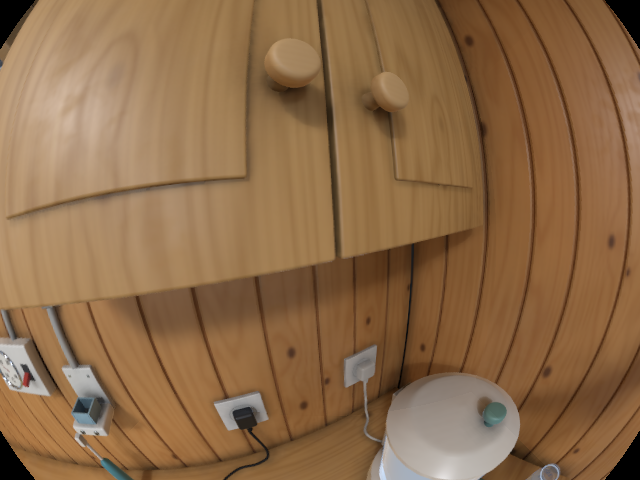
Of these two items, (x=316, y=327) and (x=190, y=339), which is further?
(x=316, y=327)

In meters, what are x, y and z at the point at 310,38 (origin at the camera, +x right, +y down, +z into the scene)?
(-0.007, -0.148, 0.118)

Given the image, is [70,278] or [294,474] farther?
[294,474]

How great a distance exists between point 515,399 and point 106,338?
2.305 ft

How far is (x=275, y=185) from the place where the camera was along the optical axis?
0.122 metres

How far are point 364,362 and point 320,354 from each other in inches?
4.22

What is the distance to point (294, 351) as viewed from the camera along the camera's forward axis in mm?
346

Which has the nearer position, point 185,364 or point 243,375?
point 185,364

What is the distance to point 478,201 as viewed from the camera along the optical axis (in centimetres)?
26.5

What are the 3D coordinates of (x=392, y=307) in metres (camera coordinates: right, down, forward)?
(0.158, 0.147, 0.456)

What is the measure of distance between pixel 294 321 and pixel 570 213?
1.528ft

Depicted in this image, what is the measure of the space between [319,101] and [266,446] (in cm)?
59.5

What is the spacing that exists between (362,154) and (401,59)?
127 mm

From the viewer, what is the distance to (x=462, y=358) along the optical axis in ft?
1.181

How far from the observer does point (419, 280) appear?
18.09 inches

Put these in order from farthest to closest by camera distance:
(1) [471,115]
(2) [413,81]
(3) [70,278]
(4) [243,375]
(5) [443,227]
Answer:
(4) [243,375] > (1) [471,115] > (5) [443,227] > (2) [413,81] > (3) [70,278]

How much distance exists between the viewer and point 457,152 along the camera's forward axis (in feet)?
0.710

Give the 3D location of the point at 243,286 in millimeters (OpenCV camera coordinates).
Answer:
(-106, 64, 294)

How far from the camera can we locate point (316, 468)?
0.285m

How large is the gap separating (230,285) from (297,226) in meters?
0.201

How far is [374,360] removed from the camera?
439mm

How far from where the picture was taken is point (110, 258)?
0.260ft

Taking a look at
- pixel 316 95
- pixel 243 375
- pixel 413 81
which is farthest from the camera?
pixel 243 375
